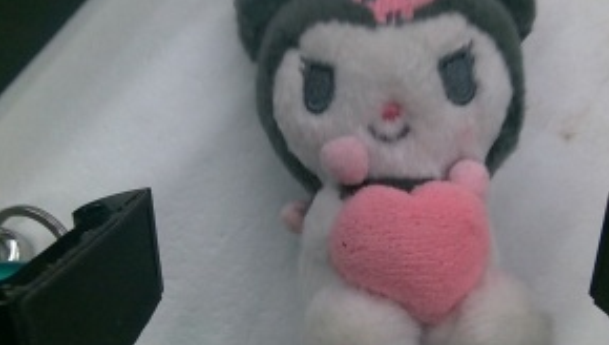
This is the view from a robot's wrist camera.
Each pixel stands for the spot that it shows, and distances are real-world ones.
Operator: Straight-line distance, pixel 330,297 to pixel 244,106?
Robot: 0.084 m
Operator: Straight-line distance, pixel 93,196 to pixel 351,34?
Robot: 0.097 m
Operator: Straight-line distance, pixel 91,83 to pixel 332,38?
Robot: 0.095 m
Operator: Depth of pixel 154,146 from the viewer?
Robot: 0.147 m
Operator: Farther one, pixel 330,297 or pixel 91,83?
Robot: pixel 91,83
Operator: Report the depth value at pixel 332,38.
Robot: 0.096 m
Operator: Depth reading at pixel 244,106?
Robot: 0.148 m
